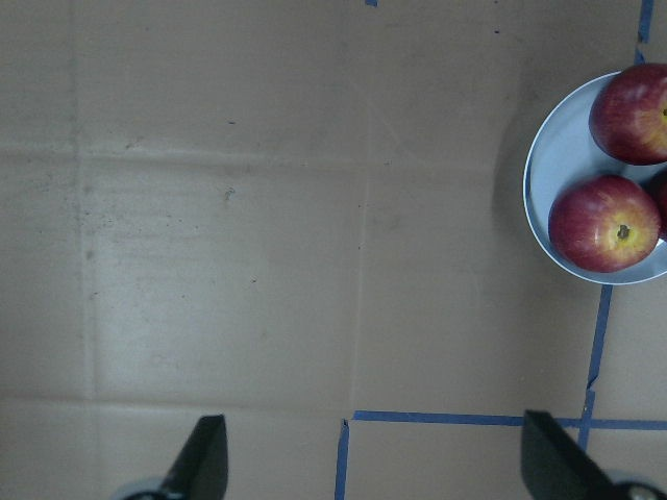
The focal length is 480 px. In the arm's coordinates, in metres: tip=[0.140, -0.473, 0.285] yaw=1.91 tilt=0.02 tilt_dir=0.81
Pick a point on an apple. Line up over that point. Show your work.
Apple: pixel (628, 111)
Where the gripper would land: (346, 278)
Gap right in the picture ≈ 0.211 m
Gap up in the picture ≈ 0.135 m
Picture right, in the arm's axes = (cos(yaw), sin(yaw)) = (cos(1.91), sin(1.91)) = (-0.333, 0.943)
Picture up, in the arm's axes = (-sin(yaw), cos(yaw)) = (-0.943, -0.333)
Move = gap right * picture right + gap up * picture up = 0.211 * (-0.333, 0.943) + 0.135 * (-0.943, -0.333) = (-0.198, 0.154) m
Goal = tip + move = (0.140, -0.473) + (-0.198, 0.154) = (-0.058, -0.319) m
Distance to move = sqrt((-0.198)^2 + 0.154^2) = 0.251 m
Lined up before the move (within 0.02 m)? 0.251 >= 0.02, so no
